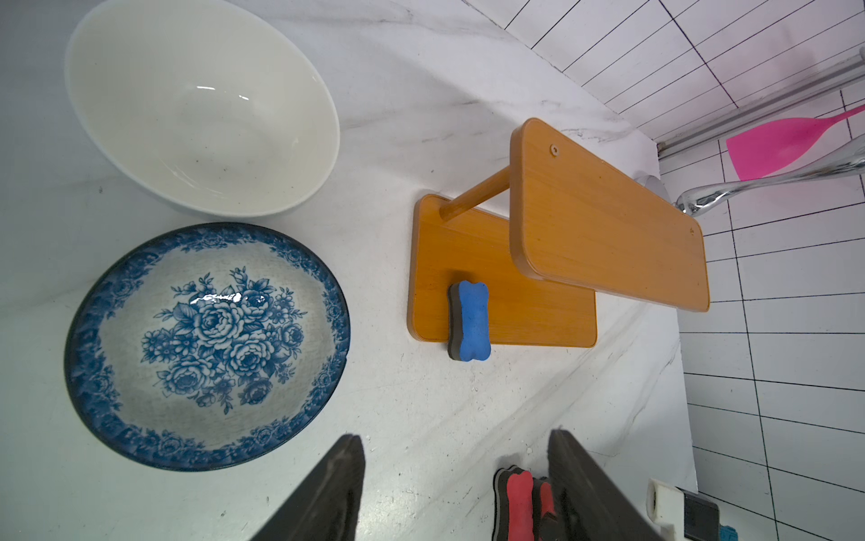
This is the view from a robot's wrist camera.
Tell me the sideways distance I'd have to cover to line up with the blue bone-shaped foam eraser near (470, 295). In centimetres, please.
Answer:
right: 2.4 cm
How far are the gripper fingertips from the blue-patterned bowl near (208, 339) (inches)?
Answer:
7.0 in
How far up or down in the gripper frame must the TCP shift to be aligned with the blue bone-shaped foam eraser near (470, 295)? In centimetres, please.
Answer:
down: 6.0 cm
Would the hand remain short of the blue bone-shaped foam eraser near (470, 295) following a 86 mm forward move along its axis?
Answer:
yes
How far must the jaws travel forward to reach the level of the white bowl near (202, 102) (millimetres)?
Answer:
173 mm
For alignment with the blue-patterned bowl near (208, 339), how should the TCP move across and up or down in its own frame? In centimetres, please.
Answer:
left: 14.9 cm, then down: 3.3 cm
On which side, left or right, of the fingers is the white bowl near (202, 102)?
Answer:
left
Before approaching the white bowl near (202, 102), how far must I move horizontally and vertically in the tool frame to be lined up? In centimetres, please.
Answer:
left: 16.7 cm, then up: 9.1 cm
